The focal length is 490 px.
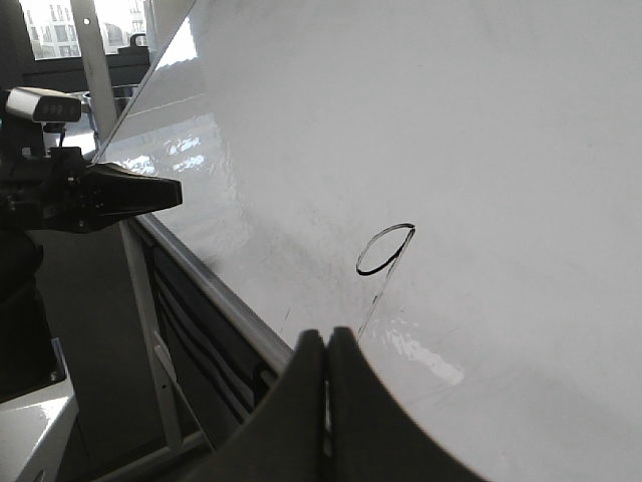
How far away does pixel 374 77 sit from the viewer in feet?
1.426

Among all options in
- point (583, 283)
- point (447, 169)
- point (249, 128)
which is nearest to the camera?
point (583, 283)

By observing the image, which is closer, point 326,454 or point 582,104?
point 326,454

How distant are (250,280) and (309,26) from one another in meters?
0.298

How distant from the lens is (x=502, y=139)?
0.319 meters

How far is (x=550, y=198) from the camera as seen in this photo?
0.281 m

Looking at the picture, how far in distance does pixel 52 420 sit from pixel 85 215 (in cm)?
20.9

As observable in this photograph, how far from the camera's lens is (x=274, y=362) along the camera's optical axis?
368mm

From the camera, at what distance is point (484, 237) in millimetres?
300

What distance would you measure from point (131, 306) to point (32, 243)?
2.467ft

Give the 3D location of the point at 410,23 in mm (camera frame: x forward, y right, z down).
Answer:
(426, 74, -178)

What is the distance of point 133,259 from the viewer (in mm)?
1058

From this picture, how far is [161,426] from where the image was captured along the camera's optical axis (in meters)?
1.329

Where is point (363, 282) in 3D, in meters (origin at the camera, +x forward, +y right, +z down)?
(0.350, 0.028, 0.037)

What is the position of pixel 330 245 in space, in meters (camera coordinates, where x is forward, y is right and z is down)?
(0.390, 0.004, 0.012)

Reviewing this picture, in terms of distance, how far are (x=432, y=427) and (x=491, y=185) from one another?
0.149m

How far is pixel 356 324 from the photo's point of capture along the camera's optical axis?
33.8 cm

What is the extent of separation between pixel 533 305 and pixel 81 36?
2.843 ft

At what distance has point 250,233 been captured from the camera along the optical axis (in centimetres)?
47.6

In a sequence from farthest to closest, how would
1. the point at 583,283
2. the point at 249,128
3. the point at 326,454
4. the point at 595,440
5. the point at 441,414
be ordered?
the point at 249,128, the point at 441,414, the point at 583,283, the point at 595,440, the point at 326,454

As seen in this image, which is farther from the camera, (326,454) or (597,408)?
(597,408)

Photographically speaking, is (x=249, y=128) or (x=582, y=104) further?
(x=249, y=128)

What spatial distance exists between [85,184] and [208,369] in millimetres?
248
